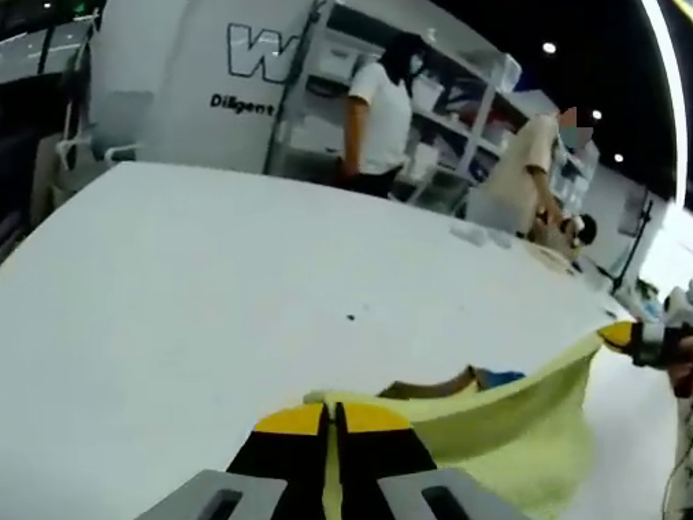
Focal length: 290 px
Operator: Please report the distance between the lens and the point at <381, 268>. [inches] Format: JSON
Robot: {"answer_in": 19.0}
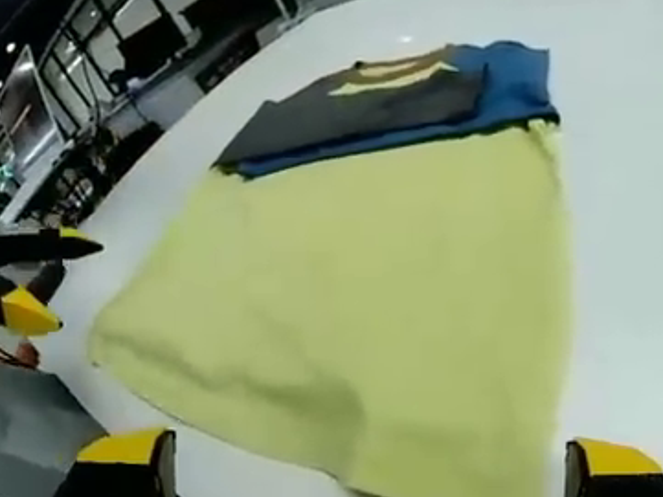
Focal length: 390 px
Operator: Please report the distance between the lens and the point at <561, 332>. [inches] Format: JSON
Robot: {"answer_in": 5.4}
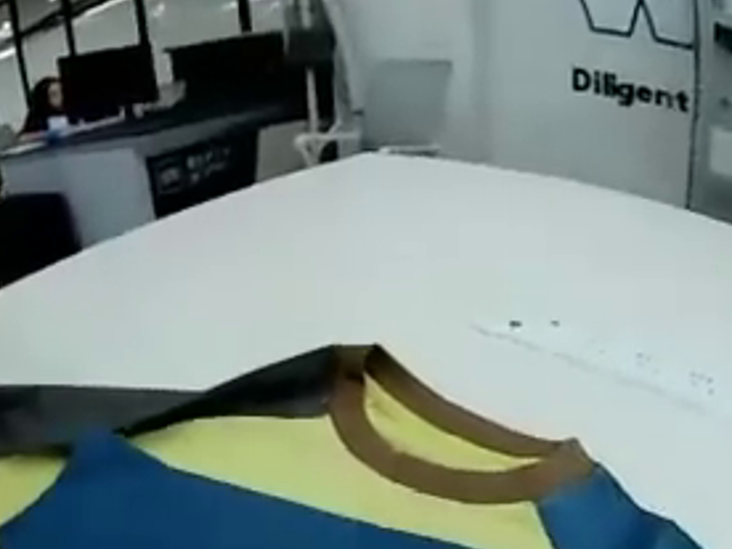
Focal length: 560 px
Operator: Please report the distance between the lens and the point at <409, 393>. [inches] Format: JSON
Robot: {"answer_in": 11.7}
